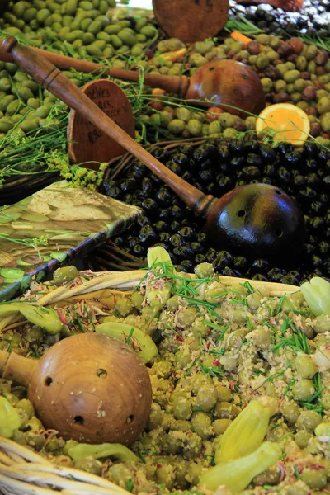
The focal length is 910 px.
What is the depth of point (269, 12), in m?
1.457
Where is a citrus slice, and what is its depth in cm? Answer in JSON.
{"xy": [284, 123], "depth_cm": 121.0}
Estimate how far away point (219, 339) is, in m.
0.744
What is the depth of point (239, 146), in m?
1.051
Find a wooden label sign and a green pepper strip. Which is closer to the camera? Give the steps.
Wooden label sign: at (91, 134), depth ≈ 107.9 cm
Green pepper strip: at (241, 469), depth ≈ 62.8 cm
Depths: 62.8 < 107.9
Closer: green pepper strip
